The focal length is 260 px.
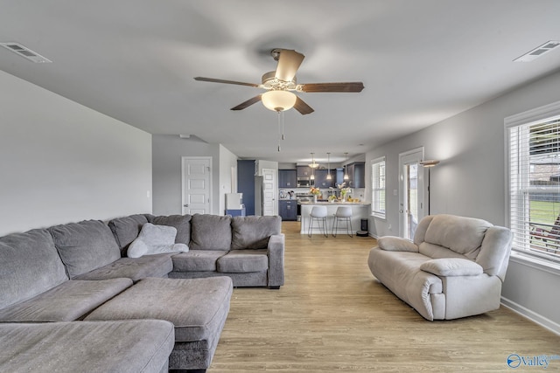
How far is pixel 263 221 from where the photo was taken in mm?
3949

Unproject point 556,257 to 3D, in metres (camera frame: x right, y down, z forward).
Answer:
(2.59, 0.67, 2.46)

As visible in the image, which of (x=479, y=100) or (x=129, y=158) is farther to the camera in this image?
(x=129, y=158)

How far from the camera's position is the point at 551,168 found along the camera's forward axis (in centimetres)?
252

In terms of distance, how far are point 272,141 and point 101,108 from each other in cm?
343

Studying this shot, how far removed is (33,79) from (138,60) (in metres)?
1.37

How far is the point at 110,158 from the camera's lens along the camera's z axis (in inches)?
161

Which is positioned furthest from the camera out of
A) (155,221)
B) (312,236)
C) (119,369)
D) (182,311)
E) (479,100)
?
(312,236)

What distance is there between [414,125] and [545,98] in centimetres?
195

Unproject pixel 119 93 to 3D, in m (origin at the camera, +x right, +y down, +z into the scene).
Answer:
(-1.87, -1.08, 3.05)

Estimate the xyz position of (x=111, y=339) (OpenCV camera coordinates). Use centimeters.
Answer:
(-90, 82, 139)

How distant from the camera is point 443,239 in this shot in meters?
3.16

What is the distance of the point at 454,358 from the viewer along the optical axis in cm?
199

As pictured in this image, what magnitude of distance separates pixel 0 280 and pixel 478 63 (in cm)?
412

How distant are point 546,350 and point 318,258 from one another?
10.3ft

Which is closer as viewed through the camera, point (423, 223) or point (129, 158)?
point (423, 223)

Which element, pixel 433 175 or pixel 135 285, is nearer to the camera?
pixel 135 285

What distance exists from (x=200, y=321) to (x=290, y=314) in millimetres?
1228

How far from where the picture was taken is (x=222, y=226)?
3898mm

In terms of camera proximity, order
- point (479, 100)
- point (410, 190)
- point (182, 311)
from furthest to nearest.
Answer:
point (410, 190)
point (479, 100)
point (182, 311)

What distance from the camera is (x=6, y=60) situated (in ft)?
7.41

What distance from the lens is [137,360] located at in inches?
49.3

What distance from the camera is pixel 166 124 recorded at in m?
4.49
